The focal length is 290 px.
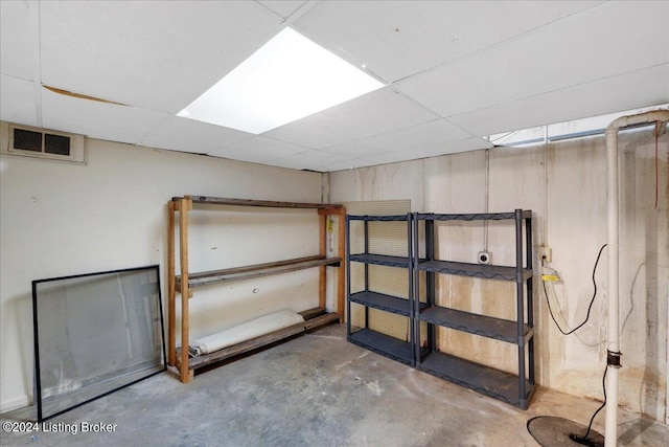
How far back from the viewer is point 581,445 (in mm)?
1795

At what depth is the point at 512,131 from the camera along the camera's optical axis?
7.04 ft

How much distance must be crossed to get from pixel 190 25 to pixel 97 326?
8.05ft

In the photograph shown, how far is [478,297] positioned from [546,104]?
1.76 m

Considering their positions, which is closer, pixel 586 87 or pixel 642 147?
pixel 586 87

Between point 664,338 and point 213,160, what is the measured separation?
3.94 m

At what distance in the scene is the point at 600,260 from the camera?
2.14m

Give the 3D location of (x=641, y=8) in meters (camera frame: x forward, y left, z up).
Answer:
(0.91, -0.97, 0.67)

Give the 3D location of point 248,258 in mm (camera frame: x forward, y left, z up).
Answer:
(3346, 999, -400)

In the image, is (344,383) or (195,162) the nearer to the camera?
(344,383)

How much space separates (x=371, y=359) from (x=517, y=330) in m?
1.36

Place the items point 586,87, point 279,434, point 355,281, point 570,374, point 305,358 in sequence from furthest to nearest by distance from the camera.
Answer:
point 355,281 → point 305,358 → point 570,374 → point 279,434 → point 586,87

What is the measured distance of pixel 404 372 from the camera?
2666mm

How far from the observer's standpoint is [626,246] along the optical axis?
2.05 metres

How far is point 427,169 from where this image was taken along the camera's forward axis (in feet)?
10.1

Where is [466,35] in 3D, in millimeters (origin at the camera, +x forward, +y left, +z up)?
(1036, -475, 675)

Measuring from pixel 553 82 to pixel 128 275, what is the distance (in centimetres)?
328

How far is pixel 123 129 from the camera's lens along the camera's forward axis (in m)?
2.10

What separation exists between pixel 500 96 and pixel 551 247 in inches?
57.6

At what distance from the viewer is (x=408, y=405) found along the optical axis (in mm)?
2199

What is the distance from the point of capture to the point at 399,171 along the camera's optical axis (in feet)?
10.9

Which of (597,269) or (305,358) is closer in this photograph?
(597,269)

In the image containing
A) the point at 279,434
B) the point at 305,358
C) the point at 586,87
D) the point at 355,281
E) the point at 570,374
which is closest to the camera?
the point at 586,87
